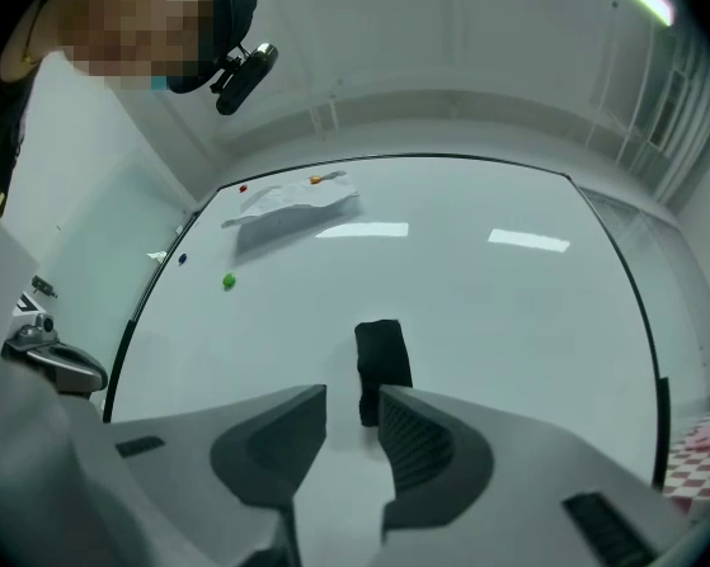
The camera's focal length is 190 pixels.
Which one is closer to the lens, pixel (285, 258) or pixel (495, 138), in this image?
Pixel (285, 258).
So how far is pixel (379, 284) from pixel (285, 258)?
Around 18.5 centimeters.
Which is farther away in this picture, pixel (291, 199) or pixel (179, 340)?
Pixel (291, 199).
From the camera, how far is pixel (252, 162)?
Around 185.5 centimeters.
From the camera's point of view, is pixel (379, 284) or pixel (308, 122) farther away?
Pixel (308, 122).
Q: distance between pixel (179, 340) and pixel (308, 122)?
Around 256.9 centimeters.
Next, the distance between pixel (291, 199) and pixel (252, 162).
Around 212.0 centimeters.
